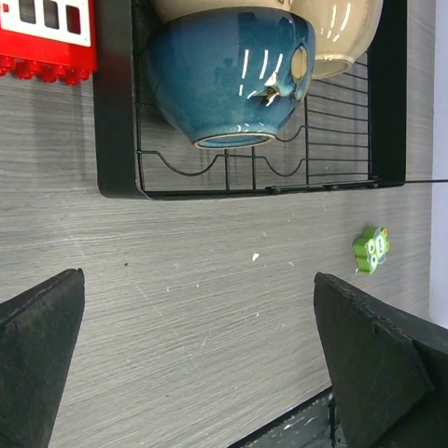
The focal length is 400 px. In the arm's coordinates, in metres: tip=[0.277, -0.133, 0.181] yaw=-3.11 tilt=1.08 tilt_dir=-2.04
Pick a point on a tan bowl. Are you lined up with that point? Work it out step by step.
Tan bowl: at (343, 19)
Where the gripper would land if it went straight down: (32, 254)
Error right in the picture ≈ 0.205 m
Error up in the picture ≈ 0.191 m
Picture right, in the arm's axes = (cos(yaw), sin(yaw)) = (cos(-3.11), sin(-3.11)) = (-1.000, -0.032)
Picture up, in the arm's axes = (-sin(yaw), cos(yaw)) = (0.032, -1.000)
Move = error right × picture right + error up × picture up = 0.205 × (-1.000, -0.032) + 0.191 × (0.032, -1.000) = (-0.199, -0.198) m
Goal = tip + move = (0.277, -0.133) + (-0.199, -0.198) = (0.078, -0.331) m
Distance to move = √((-0.199)² + (-0.198)²) = 0.281 m
Lined up (within 0.02 m)? 0.281 ≥ 0.02, so no
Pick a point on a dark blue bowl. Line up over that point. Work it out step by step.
Dark blue bowl: at (230, 55)
Where the gripper would land if it went straight down: (32, 254)
Error right in the picture ≈ 0.071 m
Error up in the picture ≈ 0.120 m
Picture right, in the arm's axes = (cos(yaw), sin(yaw)) = (cos(-3.11), sin(-3.11)) = (-1.000, -0.032)
Picture up, in the arm's axes = (-sin(yaw), cos(yaw)) = (0.032, -1.000)
Move = error right × picture right + error up × picture up = 0.071 × (-1.000, -0.032) + 0.120 × (0.032, -1.000) = (-0.067, -0.122) m
Goal = tip + move = (0.277, -0.133) + (-0.067, -0.122) = (0.210, -0.255) m
Distance to move = √((-0.067)² + (-0.122)²) = 0.139 m
Already lined up (within 0.02 m)? 0.139 ≥ 0.02, so no
